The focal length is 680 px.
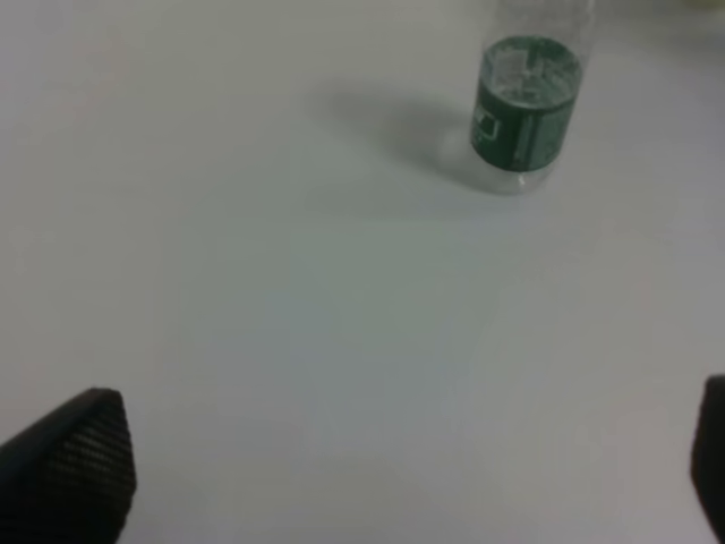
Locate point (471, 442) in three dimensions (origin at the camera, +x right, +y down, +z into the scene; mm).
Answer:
(49, 79, 327)

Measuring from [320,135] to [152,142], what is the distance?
0.107 meters

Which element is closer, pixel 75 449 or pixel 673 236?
pixel 75 449

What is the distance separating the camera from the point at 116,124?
0.449 m

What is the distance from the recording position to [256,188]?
0.419 metres

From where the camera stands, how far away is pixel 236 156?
43.3 cm

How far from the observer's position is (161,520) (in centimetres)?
30.3

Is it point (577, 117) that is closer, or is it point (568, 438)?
point (568, 438)

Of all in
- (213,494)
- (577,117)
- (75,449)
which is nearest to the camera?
(75,449)

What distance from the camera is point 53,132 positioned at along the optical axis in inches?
17.52

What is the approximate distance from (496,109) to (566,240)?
86 mm

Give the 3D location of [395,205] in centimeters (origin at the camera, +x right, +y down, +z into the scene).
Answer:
(1.6, -4.2, 41.2)

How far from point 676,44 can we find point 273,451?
41.3cm

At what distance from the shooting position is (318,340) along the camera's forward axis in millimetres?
359

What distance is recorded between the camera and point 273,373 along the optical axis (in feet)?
1.140

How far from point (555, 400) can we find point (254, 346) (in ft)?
0.507

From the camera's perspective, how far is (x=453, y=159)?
43.3 centimetres

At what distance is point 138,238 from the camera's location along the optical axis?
0.397 metres

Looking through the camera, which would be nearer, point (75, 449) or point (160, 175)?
point (75, 449)

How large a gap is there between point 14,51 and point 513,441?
43.3cm

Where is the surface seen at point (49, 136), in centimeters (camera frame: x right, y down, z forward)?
(-20.4, -8.9, 44.3)

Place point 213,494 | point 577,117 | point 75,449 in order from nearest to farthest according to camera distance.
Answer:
point 75,449
point 213,494
point 577,117

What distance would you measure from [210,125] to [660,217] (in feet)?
0.937
